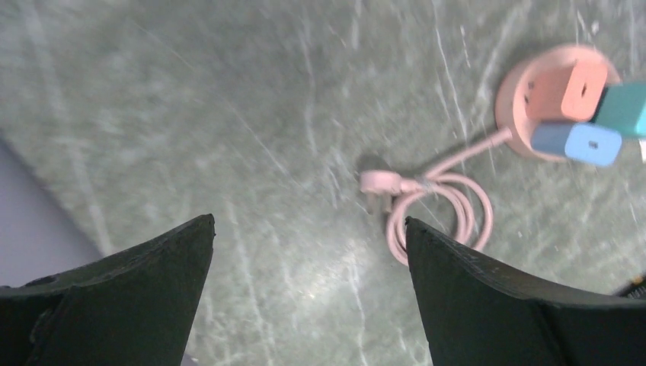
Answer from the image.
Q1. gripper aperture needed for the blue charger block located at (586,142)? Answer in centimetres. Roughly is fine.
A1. The span of the blue charger block located at (586,142) from edge to edge is 3 cm.

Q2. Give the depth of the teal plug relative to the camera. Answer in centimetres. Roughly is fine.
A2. The distance from the camera to the teal plug is 25 cm.

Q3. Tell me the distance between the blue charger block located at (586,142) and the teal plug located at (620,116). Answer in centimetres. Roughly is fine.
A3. Measured point to point, the blue charger block located at (586,142) and the teal plug located at (620,116) are 4 cm apart.

